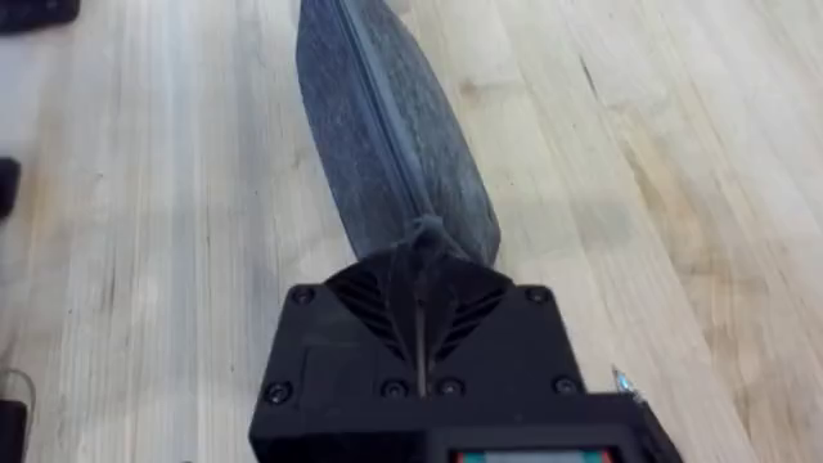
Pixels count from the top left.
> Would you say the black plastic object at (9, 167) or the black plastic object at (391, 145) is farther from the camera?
the black plastic object at (9, 167)
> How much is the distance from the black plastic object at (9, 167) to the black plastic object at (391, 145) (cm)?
29.5 cm
